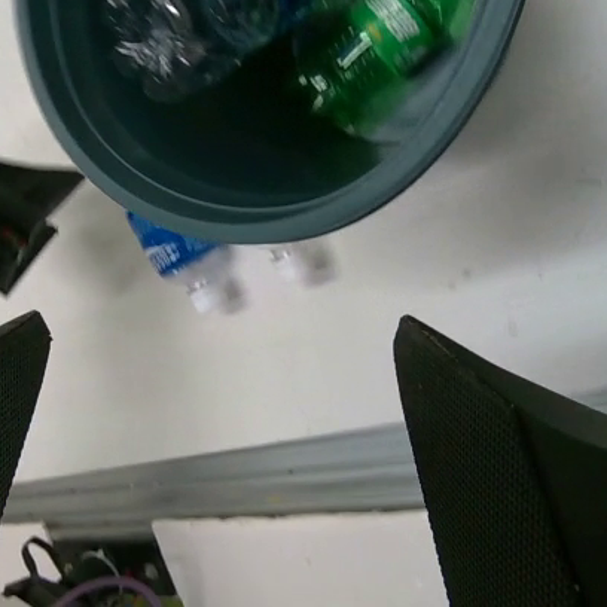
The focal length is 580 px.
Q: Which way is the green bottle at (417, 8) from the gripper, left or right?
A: Right.
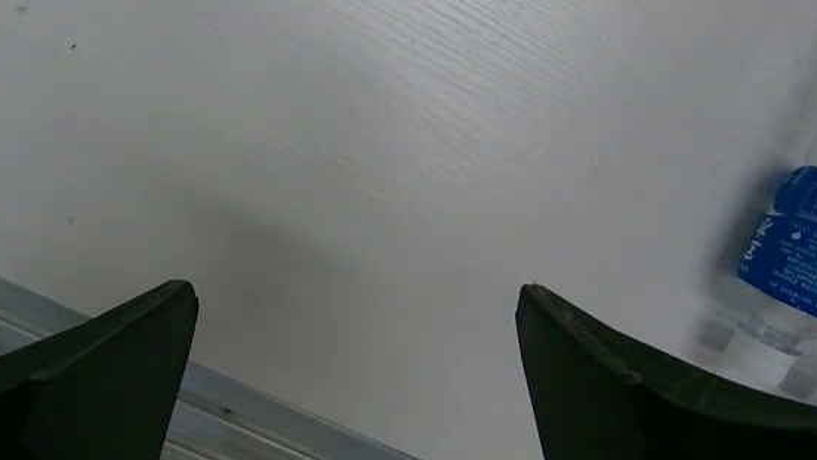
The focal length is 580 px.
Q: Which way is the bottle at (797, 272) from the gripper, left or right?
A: Right.
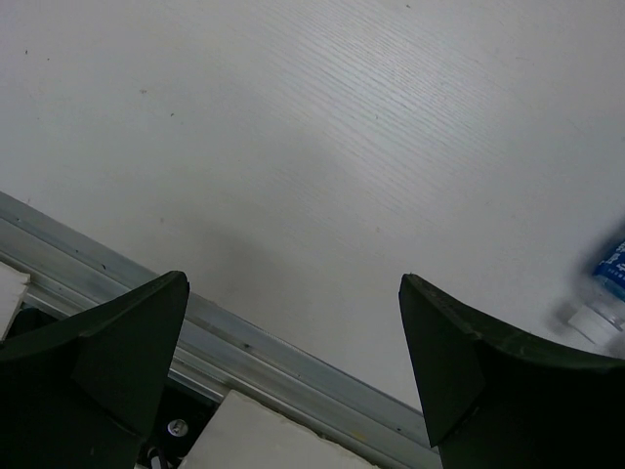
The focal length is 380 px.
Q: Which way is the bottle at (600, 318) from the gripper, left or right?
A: Right.
